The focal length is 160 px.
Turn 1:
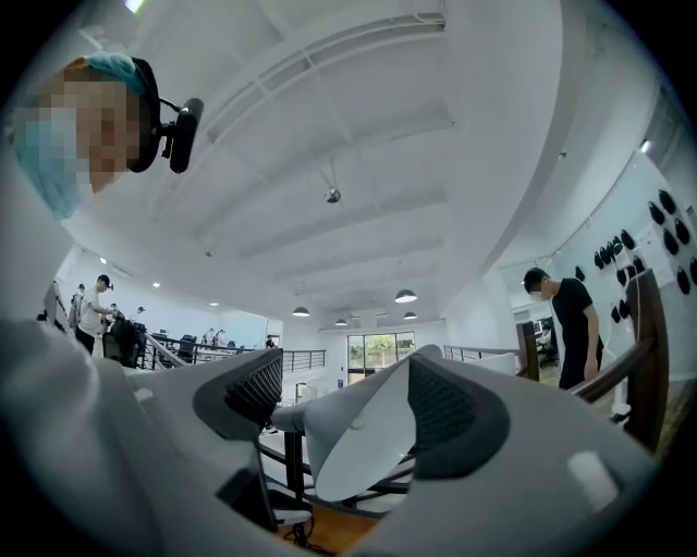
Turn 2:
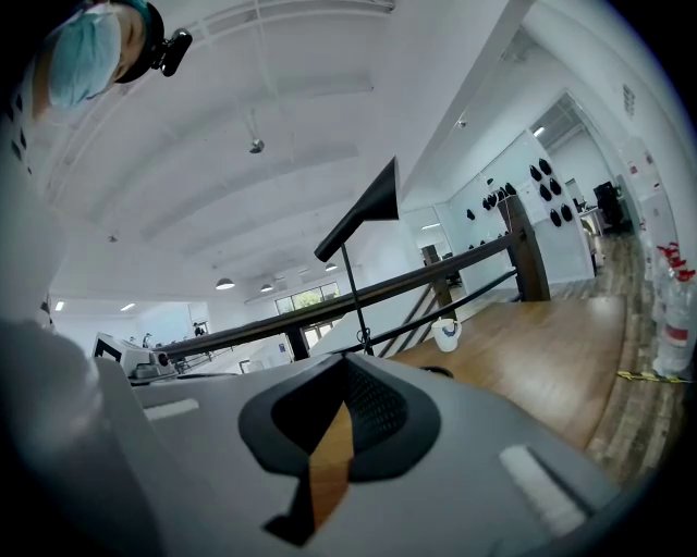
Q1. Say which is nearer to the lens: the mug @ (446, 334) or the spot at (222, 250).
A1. the mug @ (446, 334)

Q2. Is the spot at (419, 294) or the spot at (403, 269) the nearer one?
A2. the spot at (419, 294)

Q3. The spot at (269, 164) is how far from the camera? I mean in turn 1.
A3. 2.08 m

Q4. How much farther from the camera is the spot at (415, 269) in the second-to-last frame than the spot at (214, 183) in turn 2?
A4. 2.41 m

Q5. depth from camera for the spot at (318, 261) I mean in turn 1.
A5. 4.65 m

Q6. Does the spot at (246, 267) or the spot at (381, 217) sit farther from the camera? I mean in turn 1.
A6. the spot at (246, 267)

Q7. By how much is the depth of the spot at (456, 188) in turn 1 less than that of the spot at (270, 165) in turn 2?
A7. 0.35 m

